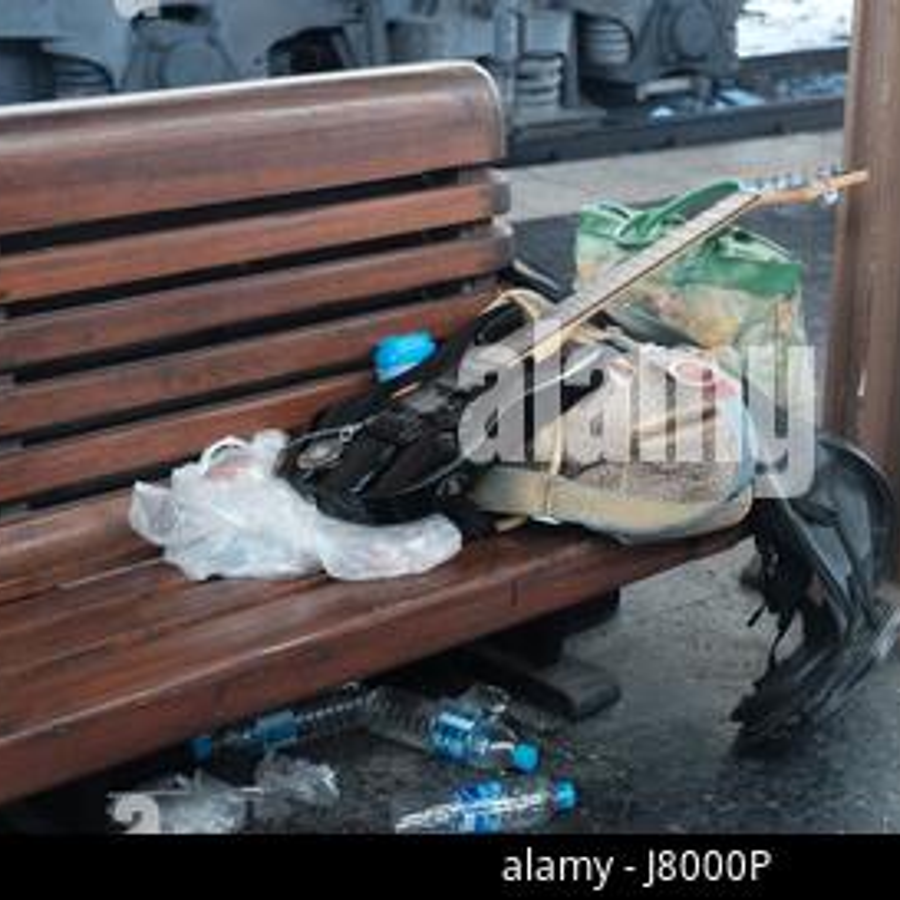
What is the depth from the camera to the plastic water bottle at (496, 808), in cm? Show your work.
Edge pixels: (397, 817), (576, 804)
Physical span across the view ≈ 27.8 cm
Span in the image = √((576 - 397)² + (817 - 804)²) = 179 px
Focal length ≈ 1760 px
Distance = focal length × physical span / span in the image = 1760 × 27.8 / 179 = 273.3 cm
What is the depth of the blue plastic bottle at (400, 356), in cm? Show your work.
Edge pixels: (372, 368), (434, 338)
Physical span across the view ≈ 11.7 cm
Span in the image = √((434 - 372)² + (368 - 338)²) = 69 px
Distance = focal length × physical span / span in the image = 1760 × 11.7 / 69 = 298.4 cm
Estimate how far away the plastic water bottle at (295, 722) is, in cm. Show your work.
Edge pixels: (192, 757), (380, 695)
Physical span across the view ≈ 33.0 cm
Span in the image = √((380 - 192)² + (757 - 695)²) = 198 px
Distance = focal length × physical span / span in the image = 1760 × 33.0 / 198 = 293.3 cm
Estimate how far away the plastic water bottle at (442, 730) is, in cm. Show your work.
Edge pixels: (364, 703), (541, 759)
Physical span across the view ≈ 30.9 cm
Span in the image = √((541 - 364)² + (759 - 703)²) = 186 px
Distance = focal length × physical span / span in the image = 1760 × 30.9 / 186 = 292.4 cm
